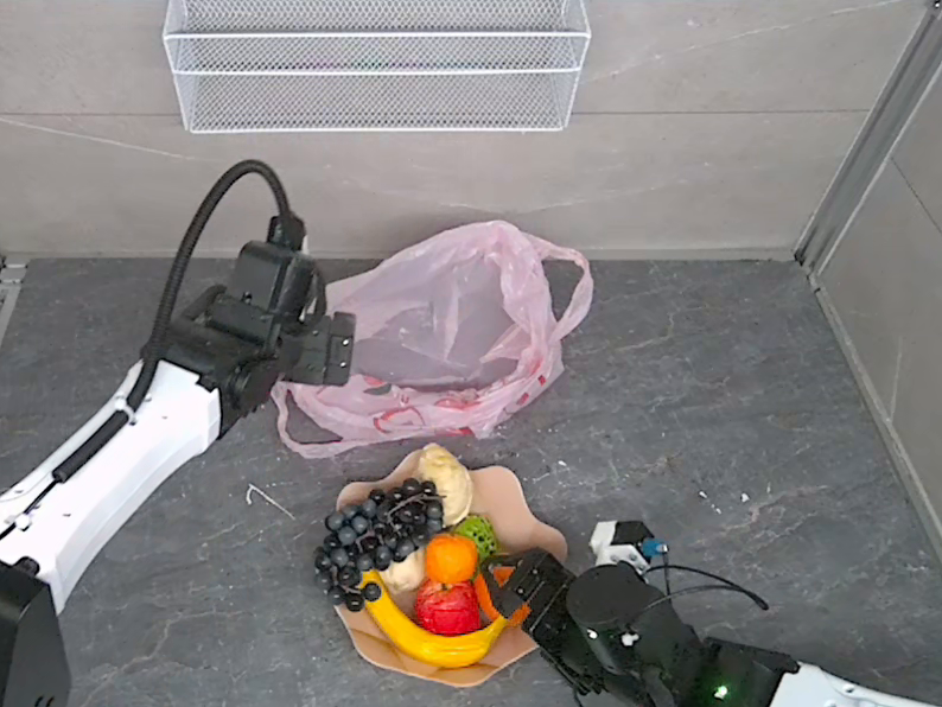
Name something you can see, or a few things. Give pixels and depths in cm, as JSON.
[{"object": "red fake strawberry", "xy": [445, 606], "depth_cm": 83.2}]
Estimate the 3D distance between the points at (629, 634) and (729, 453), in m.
0.495
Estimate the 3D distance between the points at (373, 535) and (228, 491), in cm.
21.2
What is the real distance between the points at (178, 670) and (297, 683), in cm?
12.0
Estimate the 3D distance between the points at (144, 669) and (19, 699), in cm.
43.6
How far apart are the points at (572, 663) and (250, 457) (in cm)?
44.6
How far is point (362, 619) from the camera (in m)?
0.852
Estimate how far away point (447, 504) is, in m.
0.882
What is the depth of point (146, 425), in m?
0.549
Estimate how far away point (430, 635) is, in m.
0.827
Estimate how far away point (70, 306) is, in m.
1.183
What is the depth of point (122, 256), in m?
1.244
